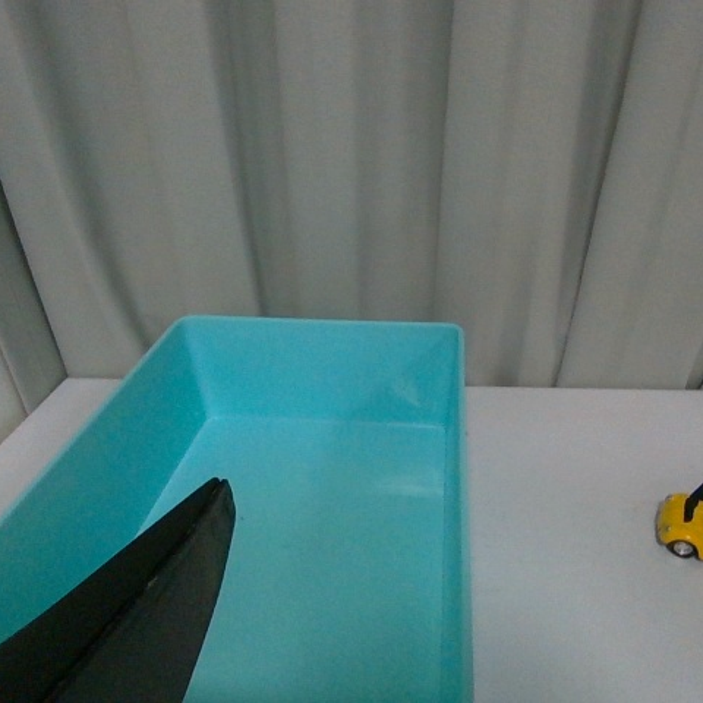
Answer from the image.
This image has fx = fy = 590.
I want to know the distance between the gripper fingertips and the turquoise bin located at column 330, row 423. 43.4 centimetres
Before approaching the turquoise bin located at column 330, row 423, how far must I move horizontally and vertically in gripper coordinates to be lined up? 7.7 centimetres to the left / 24.4 centimetres down
